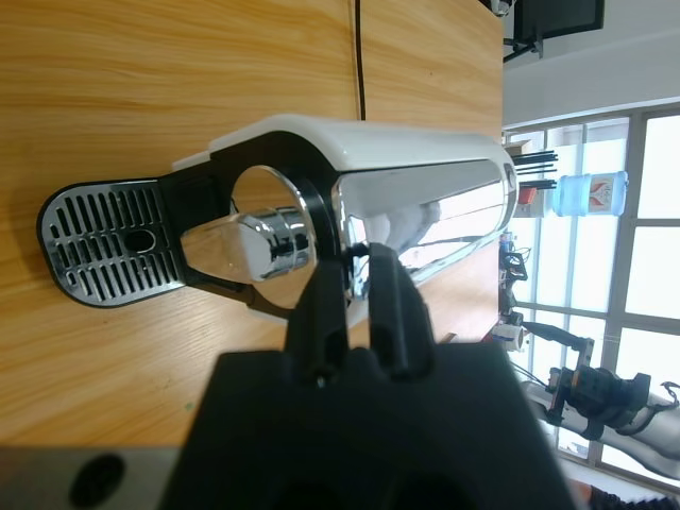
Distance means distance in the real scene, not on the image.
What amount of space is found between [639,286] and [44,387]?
2982 millimetres

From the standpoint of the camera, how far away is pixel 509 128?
202.5cm

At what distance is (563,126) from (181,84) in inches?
104.12

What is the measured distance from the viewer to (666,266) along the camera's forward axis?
2051 millimetres

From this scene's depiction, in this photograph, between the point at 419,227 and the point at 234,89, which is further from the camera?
the point at 234,89

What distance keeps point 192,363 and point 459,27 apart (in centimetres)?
73.5

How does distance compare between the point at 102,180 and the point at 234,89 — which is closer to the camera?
the point at 102,180

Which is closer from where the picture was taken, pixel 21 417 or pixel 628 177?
pixel 21 417

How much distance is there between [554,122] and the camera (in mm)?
2075

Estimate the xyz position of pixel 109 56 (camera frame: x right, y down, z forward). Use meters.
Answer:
(-0.169, -0.156, 0.220)

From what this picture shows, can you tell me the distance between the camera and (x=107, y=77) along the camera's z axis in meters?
0.221

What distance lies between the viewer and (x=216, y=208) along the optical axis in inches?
7.17

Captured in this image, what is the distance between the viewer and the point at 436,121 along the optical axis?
57.8 centimetres

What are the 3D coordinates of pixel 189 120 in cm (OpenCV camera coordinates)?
(-13.3, -13.1, 26.6)

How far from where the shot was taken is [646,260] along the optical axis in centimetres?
211.3

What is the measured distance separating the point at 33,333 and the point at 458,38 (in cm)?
76.5

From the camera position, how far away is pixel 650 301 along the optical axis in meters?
2.152
